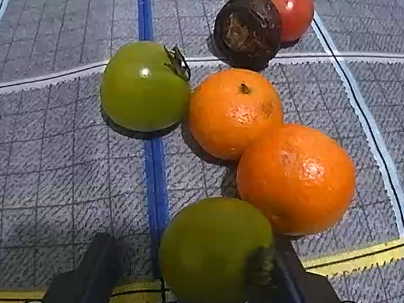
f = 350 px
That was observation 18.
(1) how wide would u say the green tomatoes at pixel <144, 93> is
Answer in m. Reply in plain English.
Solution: Width-wise, the green tomatoes at pixel <144, 93> comes in at 0.035m.
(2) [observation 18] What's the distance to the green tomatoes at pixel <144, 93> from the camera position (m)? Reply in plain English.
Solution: The distance between the camera and the green tomatoes at pixel <144, 93> comes out to 0.130m.
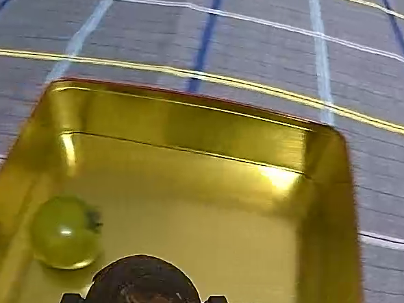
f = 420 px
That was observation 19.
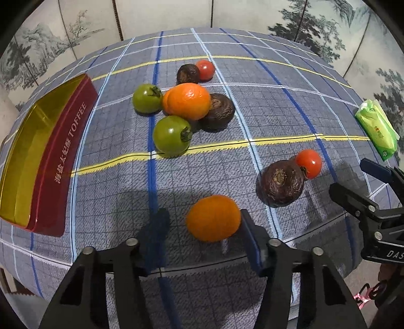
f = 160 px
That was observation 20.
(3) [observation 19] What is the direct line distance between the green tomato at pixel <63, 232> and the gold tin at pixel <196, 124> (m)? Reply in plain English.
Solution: The segment joining the green tomato at pixel <63, 232> and the gold tin at pixel <196, 124> has a length of 0.103m.
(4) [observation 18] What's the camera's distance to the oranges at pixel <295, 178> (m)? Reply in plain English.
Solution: The oranges at pixel <295, 178> sit 0.101m from the camera.
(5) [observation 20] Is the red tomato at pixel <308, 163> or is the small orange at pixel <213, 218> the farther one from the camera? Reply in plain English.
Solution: As for the red tomato at pixel <308, 163> and the small orange at pixel <213, 218>, the farther away is the red tomato.
